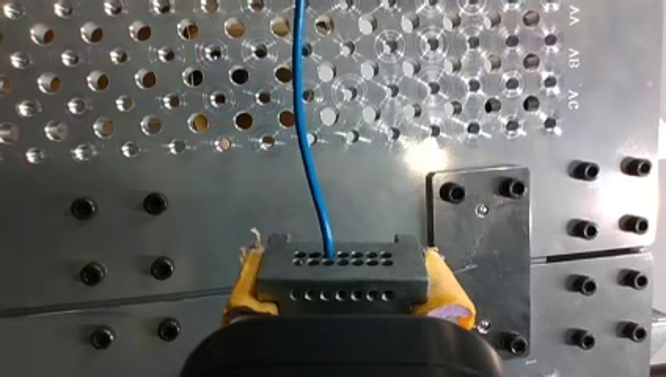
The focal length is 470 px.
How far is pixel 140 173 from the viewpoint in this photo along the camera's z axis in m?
0.21

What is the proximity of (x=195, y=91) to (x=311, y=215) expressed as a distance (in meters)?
0.08

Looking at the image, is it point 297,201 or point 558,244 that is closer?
point 297,201

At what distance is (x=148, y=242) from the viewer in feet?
0.72

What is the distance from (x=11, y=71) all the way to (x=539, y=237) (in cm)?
25.7

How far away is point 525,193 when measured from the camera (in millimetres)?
230

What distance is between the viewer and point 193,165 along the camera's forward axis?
216 millimetres

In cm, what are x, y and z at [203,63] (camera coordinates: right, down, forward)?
(-5.8, -6.1, 21.0)

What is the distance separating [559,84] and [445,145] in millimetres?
65

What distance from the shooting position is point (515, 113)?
23.4 centimetres

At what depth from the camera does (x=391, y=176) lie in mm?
229

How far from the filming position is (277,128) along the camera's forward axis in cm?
21.8

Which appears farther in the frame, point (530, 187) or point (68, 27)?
point (530, 187)

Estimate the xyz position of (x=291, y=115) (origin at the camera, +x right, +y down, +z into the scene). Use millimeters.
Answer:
(-21, -41, 222)

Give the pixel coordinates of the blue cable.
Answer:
(305,143)

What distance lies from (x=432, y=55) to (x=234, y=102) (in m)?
0.10

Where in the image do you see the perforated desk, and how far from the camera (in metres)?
(117, 95), 0.207 metres

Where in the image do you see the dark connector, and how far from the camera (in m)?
[344,272], 0.108 m

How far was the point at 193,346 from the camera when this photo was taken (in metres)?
0.23
